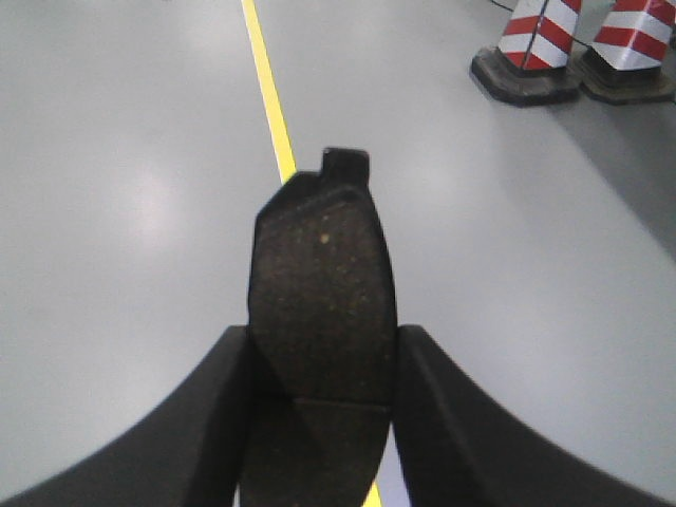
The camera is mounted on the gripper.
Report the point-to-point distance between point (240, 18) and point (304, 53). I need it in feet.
1.4 ft
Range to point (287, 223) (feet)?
0.4 ft
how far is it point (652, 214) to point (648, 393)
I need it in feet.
2.1 ft
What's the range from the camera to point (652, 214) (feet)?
5.3 ft
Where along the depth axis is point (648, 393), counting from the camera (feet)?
3.9 ft
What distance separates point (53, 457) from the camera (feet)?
3.4 ft
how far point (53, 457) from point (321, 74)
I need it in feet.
5.2 ft
